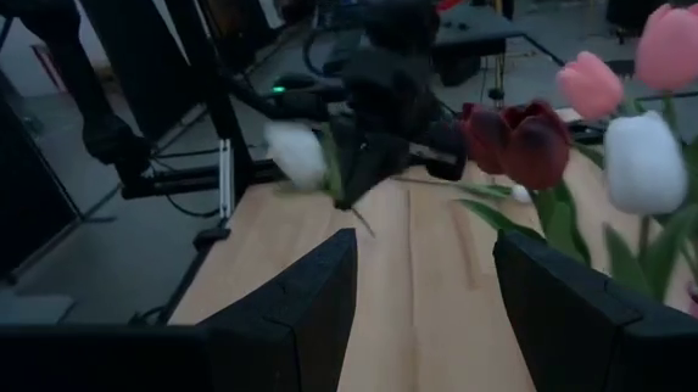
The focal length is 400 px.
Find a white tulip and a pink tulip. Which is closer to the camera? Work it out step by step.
White tulip: pixel (646, 162), depth ≈ 17.0 cm
Pink tulip: pixel (673, 52), depth ≈ 21.7 cm
Depths: 17.0 < 21.7
Closer to the camera: white tulip
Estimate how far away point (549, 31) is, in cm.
446.6
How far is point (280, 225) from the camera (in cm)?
68.3
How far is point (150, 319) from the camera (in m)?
0.53
